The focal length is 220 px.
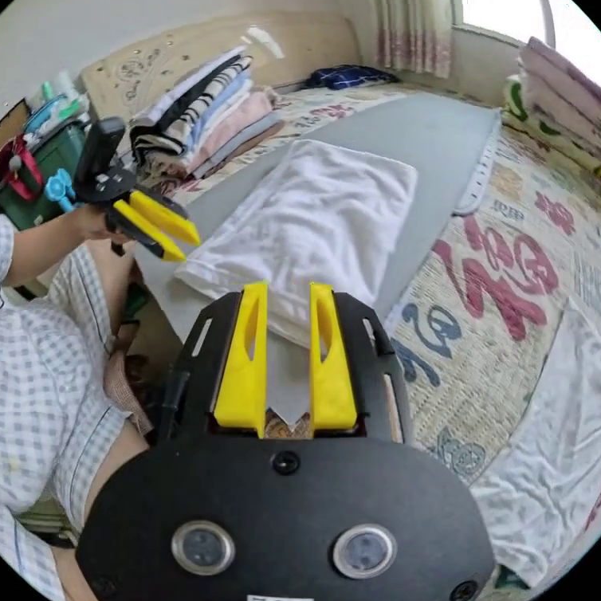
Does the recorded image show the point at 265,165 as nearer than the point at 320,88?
Yes

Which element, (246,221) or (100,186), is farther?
(246,221)

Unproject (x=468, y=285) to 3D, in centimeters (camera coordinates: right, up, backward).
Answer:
(24.3, 1.9, -27.4)

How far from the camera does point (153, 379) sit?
544mm

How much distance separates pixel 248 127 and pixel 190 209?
15.68 inches

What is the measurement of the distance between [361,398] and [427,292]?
263mm

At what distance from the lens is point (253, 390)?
68mm

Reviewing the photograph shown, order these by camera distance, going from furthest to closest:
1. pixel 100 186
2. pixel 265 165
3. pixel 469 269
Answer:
pixel 265 165
pixel 469 269
pixel 100 186

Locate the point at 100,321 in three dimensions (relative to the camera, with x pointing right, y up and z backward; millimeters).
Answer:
(-478, -56, -409)

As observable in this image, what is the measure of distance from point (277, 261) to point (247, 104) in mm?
638

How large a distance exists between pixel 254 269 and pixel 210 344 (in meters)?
0.233

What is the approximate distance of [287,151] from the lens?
0.479m

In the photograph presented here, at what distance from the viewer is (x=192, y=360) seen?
2.94 inches

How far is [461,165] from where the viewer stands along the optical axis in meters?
0.400

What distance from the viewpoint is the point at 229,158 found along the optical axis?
1.943 ft

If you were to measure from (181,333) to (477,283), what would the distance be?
16.93 inches

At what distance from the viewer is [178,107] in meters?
0.364

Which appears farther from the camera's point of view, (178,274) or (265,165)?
(265,165)

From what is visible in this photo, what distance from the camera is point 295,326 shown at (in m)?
0.264

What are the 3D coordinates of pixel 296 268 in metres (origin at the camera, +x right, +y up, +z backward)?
(-0.005, 0.042, -0.291)

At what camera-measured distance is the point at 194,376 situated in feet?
0.229

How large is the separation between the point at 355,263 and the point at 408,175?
235 mm

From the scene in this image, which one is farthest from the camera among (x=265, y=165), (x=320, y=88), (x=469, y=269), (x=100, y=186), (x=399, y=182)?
(x=320, y=88)
